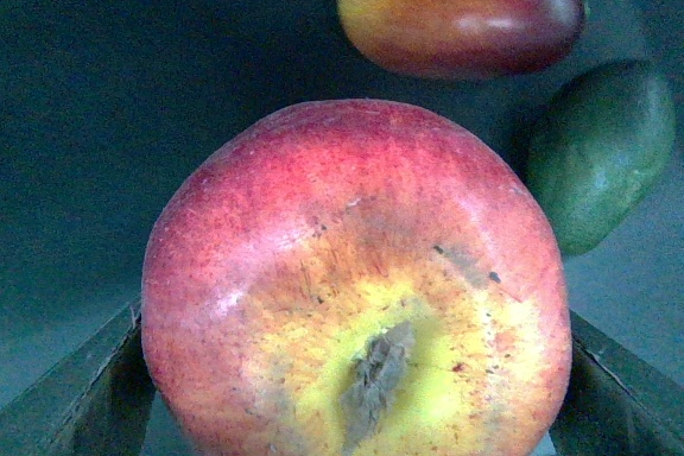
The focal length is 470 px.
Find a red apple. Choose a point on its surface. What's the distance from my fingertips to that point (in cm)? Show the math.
Where the fingertips would meet: pixel (341, 303), depth ≈ 10.0 cm
Red apple: pixel (359, 297), depth ≈ 6.5 cm
Forward = object depth − fingertip depth = 6.5 − 10.0 = -3.5 cm
Right of the fingertips ≈ 0.0 cm
Down from the fingertips ≈ -0.9 cm
Straight-line distance = √(forward² + right² + down²) = √((-3.5)² + 0.0² + (-0.9)²) = 3.6 cm
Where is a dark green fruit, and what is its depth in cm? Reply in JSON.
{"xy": [601, 149], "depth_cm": 21.3}
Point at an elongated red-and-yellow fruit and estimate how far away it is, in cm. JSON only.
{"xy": [464, 10], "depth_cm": 22.0}
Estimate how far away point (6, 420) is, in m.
0.063
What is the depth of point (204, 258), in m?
0.067
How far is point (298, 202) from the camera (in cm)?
6.5
